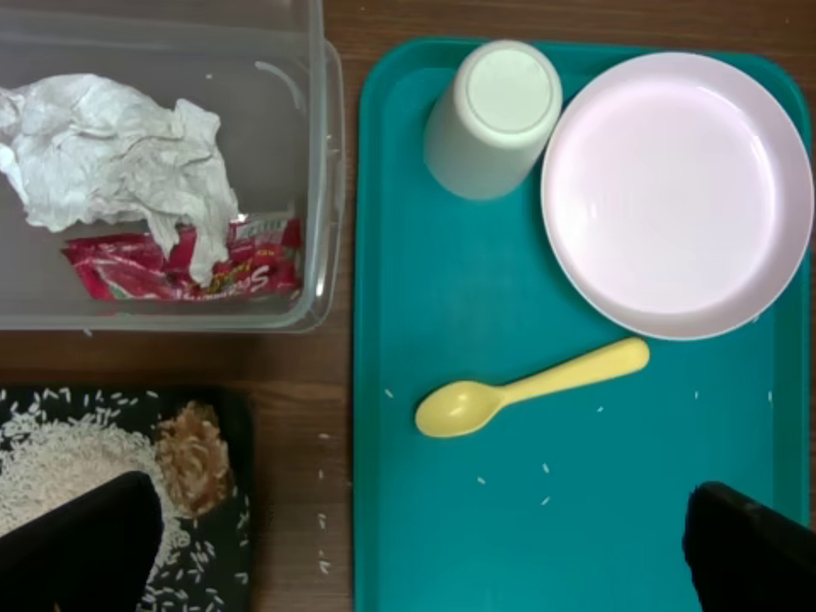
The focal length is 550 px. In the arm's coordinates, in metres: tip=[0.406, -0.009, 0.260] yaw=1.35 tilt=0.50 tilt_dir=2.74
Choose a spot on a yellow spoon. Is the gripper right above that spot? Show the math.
Yellow spoon: pixel (459, 408)
Going straight down, the gripper lands at: (382, 372)
Offset right in the picture ≈ 0.049 m
Offset up in the picture ≈ -0.022 m
Picture right, in the arm's axes = (cos(yaw), sin(yaw)) = (cos(1.35), sin(1.35)) = (0.219, 0.976)
Picture up, in the arm's axes = (-sin(yaw), cos(yaw)) = (-0.976, 0.219)
Move = offset right · picture right + offset up · picture up = 0.049 · (0.219, 0.976) + (-0.022) · (-0.976, 0.219) = (0.032, 0.043) m
Goal = tip + move = (0.406, -0.009) + (0.032, 0.043) = (0.438, 0.034) m
Length of the move = √(0.032² + 0.043²) = 0.054 m
Lined up (within 0.02 m)? 0.054 ≥ 0.02, so no
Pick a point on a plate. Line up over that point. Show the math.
Plate: pixel (679, 196)
Going straight down, the gripper lands at: (382, 372)
Offset right in the picture ≈ 0.200 m
Offset up in the picture ≈ 0.122 m
Picture right, in the arm's axes = (cos(yaw), sin(yaw)) = (cos(1.35), sin(1.35)) = (0.219, 0.976)
Picture up, in the arm's axes = (-sin(yaw), cos(yaw)) = (-0.976, 0.219)
Move = offset right · picture right + offset up · picture up = 0.200 · (0.219, 0.976) + 0.122 · (-0.976, 0.219) = (-0.075, 0.222) m
Goal = tip + move = (0.406, -0.009) + (-0.075, 0.222) = (0.331, 0.213) m
Length of the move = √((-0.075)² + 0.222²) = 0.234 m
Lined up already (within 0.02 m)? 0.234 ≥ 0.02, so no
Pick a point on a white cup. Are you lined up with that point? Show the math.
White cup: pixel (497, 109)
Going straight down, the gripper lands at: (382, 372)
Offset right in the picture ≈ 0.054 m
Offset up in the picture ≈ 0.140 m
Picture right, in the arm's axes = (cos(yaw), sin(yaw)) = (cos(1.35), sin(1.35)) = (0.219, 0.976)
Picture up, in the arm's axes = (-sin(yaw), cos(yaw)) = (-0.976, 0.219)
Move = offset right · picture right + offset up · picture up = 0.054 · (0.219, 0.976) + 0.140 · (-0.976, 0.219) = (-0.125, 0.083) m
Goal = tip + move = (0.406, -0.009) + (-0.125, 0.083) = (0.281, 0.074) m
Length of the move = √((-0.125)² + 0.083²) = 0.150 m
Lined up (within 0.02 m)? 0.150 ≥ 0.02, so no
